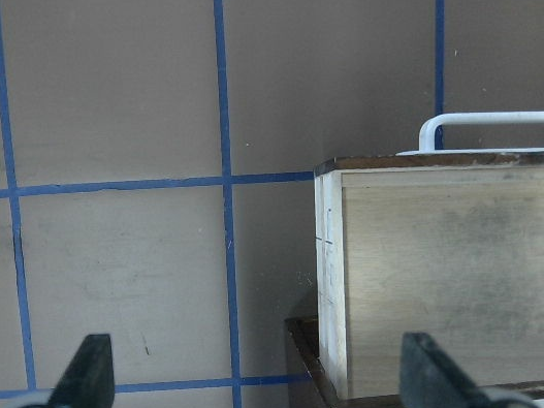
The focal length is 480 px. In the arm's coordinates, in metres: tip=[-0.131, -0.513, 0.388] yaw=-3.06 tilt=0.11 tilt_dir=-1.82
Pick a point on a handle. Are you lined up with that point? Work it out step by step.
Handle: pixel (474, 118)
Going straight down, the gripper lands at: (227, 220)
Offset right in the image ~ 0.195 m
Offset up in the image ~ 0.095 m
Image right, in the arm's axes = (cos(yaw), sin(yaw)) = (cos(-3.06), sin(-3.06)) = (-0.997, -0.082)
Image up, in the arm's axes = (-sin(yaw), cos(yaw)) = (0.082, -0.997)
Move = offset right * image right + offset up * image up = 0.195 * (-0.997, -0.082) + 0.095 * (0.082, -0.997) = (-0.187, -0.111) m
New position = tip + move = (-0.131, -0.513) + (-0.187, -0.111) = (-0.318, -0.624) m
Distance to move = sqrt((-0.187)**2 + (-0.111)**2) = 0.217 m
Lined up (within 0.02 m)? 0.217 >= 0.02, so no
